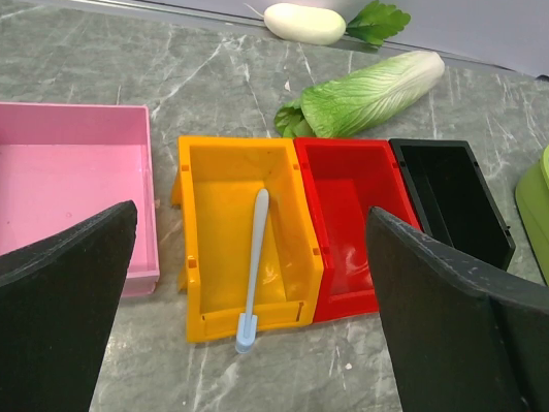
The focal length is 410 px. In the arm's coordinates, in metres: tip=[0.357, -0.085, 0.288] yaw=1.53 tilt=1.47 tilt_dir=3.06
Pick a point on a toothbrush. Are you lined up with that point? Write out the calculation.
Toothbrush: pixel (248, 323)
Spot straight below the gripper: (167, 341)
Gap right in the image ≈ 0.060 m
Gap up in the image ≈ 0.008 m
Image right, in the arm's axes = (cos(yaw), sin(yaw)) = (cos(1.53), sin(1.53)) = (0.041, 0.999)
Image up, in the arm's axes = (-sin(yaw), cos(yaw)) = (-0.999, 0.041)
Move = gap right × image right + gap up × image up = 0.060 × (0.041, 0.999) + 0.008 × (-0.999, 0.041) = (-0.006, 0.060) m
Goal = tip + move = (0.357, -0.085) + (-0.006, 0.060) = (0.351, -0.025) m
Length of the move = √((-0.006)² + 0.060²) = 0.060 m
Lined up (within 0.02 m)? 0.060 ≥ 0.02, so no
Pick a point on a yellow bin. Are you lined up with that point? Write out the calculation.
Yellow bin: pixel (222, 171)
Spot straight below the gripper: (167, 341)
Gap right in the image ≈ 0.031 m
Gap up in the image ≈ 0.168 m
Image right, in the arm's axes = (cos(yaw), sin(yaw)) = (cos(1.53), sin(1.53)) = (0.041, 0.999)
Image up, in the arm's axes = (-sin(yaw), cos(yaw)) = (-0.999, 0.041)
Move = gap right × image right + gap up × image up = 0.031 × (0.041, 0.999) + 0.168 × (-0.999, 0.041) = (-0.167, 0.038) m
Goal = tip + move = (0.357, -0.085) + (-0.167, 0.038) = (0.190, -0.047) m
Length of the move = √((-0.167)² + 0.038²) = 0.171 m
Lined up (within 0.02 m)? 0.171 ≥ 0.02, so no
